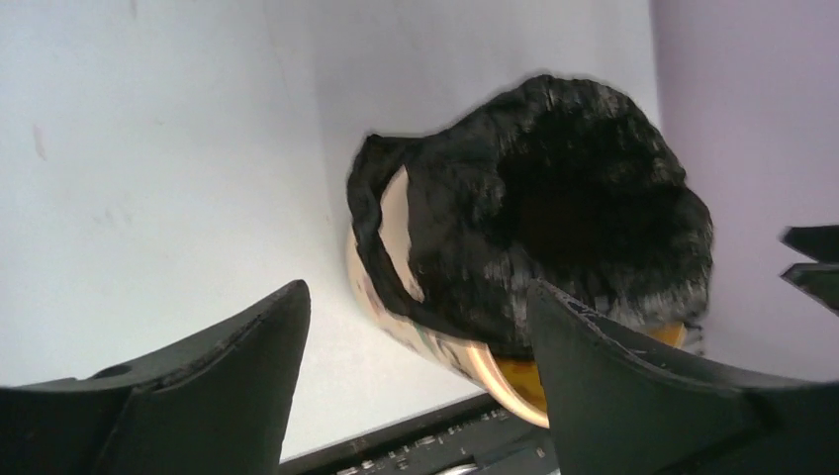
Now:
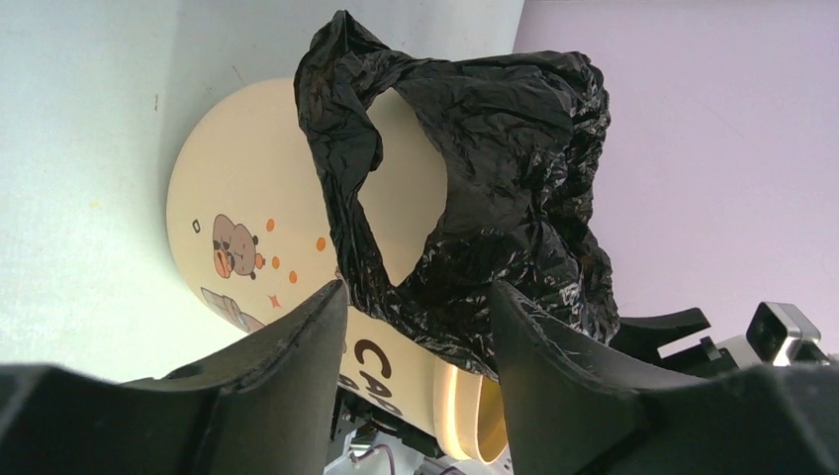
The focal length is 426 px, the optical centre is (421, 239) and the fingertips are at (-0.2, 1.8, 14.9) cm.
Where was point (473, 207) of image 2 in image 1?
[426, 238]
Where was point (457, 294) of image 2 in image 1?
[445, 295]
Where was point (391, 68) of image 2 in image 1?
[407, 157]
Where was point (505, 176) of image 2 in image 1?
[444, 208]
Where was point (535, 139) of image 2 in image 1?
[469, 175]
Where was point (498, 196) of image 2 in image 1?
[436, 224]
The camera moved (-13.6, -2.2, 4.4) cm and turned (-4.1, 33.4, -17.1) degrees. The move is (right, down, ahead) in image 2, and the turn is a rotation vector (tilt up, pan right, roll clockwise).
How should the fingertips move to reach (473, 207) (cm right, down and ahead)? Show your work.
In image 1: (426, 238)
Lens distortion: small
Without the rotation = (426, 238) rotated by (4.1, -33.4, 17.1) degrees = (157, 163)
Disparity in x = 157 - 473 = -316 px
Pixels from centre = 157 - 421 = -264 px
Depth = (focal length * move right - pixels from centre * move ahead) / disparity = (426 * (-13.6) - (-264) * 4.4) / (-316) = (-5793.6 - (-1161.6)) / (-316) = -4632 / (-316) = 14.7 cm
Right of the camera = (x - centre x) * depth / focal length = (473 - 421) * 14.7 / 426 = 1.8 cm
Down from the camera = (y - centre y) * depth / focal length = (207 - 239) * 14.7 / 426 = -1.1 cm
From the fingertips = (right, down, depth) - fingertips = (1.8, -1.1, 14.7) - (-0.2, 1.8, 14.9) = (2.0, -2.9, -0.2) cm
If I closed now, would that point be between the fingertips? no
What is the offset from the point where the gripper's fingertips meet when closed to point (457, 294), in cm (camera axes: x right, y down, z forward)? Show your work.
In image 1: (445, 295)
Lens distortion: small
Without the rotation = (445, 295) rotated by (4.1, -33.4, 17.1) degrees = (161, 234)
Disparity in x = 161 - 457 = -296 px
Pixels from centre = 161 - 421 = -260 px
Depth = (focal length * move right - pixels from centre * move ahead) / disparity = (426 * (-13.6) - (-260) * 4.4) / (-296) = (-5793.6 - (-1144)) / (-296) = -4649.6 / (-296) = 15.7 cm
Right of the camera = (x - centre x) * depth / focal length = (457 - 421) * 15.7 / 426 = 1.3 cm
Down from the camera = (y - centre y) * depth / focal length = (294 - 239) * 15.7 / 426 = 2.0 cm
From the fingertips = (right, down, depth) - fingertips = (1.3, 2.0, 15.7) - (-0.2, 1.8, 14.9) = (1.5, 0.2, 0.8) cm
If I closed now, would that point be between the fingertips? yes
